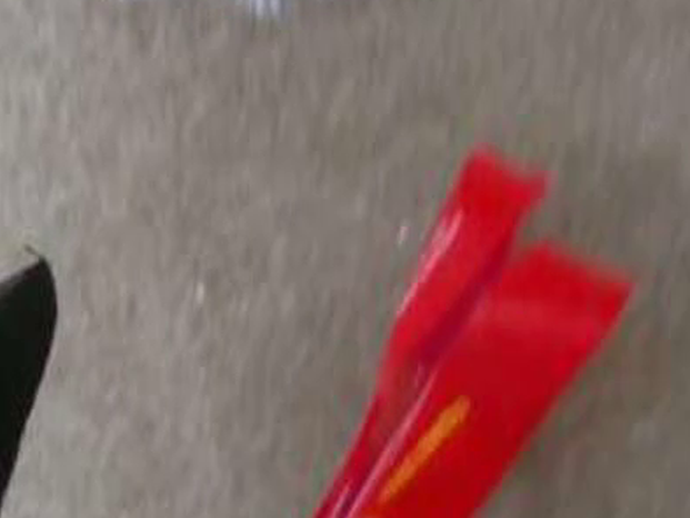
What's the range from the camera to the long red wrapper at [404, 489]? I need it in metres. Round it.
Approx. 0.25 metres
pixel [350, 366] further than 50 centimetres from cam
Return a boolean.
False
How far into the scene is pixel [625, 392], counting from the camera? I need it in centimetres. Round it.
Approx. 25 centimetres
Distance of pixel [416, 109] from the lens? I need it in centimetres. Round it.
Approx. 30 centimetres
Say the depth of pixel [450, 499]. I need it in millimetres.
Approx. 251 millimetres
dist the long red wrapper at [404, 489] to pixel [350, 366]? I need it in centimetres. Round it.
Approx. 5 centimetres
